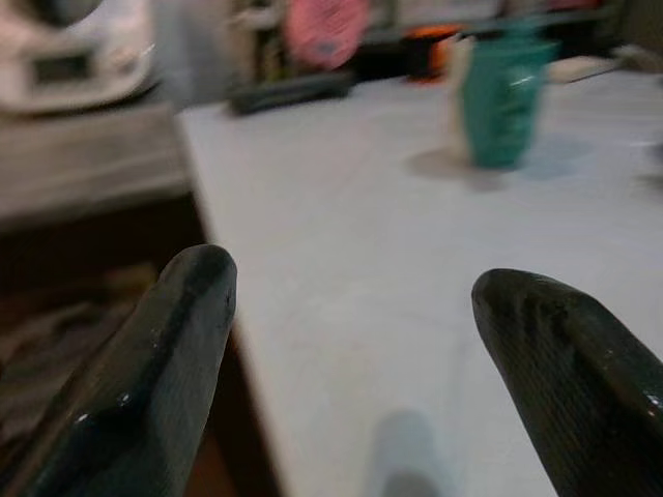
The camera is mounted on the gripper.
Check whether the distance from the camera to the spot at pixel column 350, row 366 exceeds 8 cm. Yes
